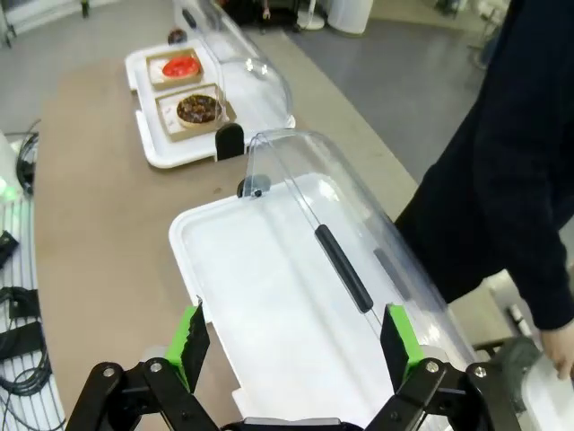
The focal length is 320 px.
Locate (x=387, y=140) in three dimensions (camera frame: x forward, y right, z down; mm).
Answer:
(2060, 671, -553)

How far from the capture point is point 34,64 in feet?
6.628

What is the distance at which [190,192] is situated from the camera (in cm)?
55.3

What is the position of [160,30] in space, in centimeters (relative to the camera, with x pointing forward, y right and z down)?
(242.5, -115.7, -174.9)

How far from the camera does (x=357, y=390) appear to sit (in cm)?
41.0

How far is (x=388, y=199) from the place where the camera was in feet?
5.921

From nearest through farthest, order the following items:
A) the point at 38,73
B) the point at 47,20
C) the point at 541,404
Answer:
1. the point at 541,404
2. the point at 38,73
3. the point at 47,20

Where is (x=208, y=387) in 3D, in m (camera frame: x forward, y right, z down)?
(0.393, -0.107, 0.222)

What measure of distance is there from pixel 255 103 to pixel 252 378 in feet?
1.838

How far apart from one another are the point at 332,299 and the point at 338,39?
2960 mm

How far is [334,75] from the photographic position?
237.4 cm

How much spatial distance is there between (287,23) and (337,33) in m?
0.516

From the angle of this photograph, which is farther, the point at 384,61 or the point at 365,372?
the point at 384,61

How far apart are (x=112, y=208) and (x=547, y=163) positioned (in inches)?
25.41

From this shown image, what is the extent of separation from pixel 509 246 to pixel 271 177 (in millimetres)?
361

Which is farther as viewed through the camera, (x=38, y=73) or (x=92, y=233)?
(x=38, y=73)

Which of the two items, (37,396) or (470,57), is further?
(470,57)

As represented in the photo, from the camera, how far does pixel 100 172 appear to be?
0.549m

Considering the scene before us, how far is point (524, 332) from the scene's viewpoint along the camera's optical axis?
1.495 metres

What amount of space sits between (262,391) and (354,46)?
10.112 feet

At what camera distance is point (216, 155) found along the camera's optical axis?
58.4cm

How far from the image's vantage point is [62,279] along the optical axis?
432 millimetres

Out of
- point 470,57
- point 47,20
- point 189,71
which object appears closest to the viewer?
point 189,71
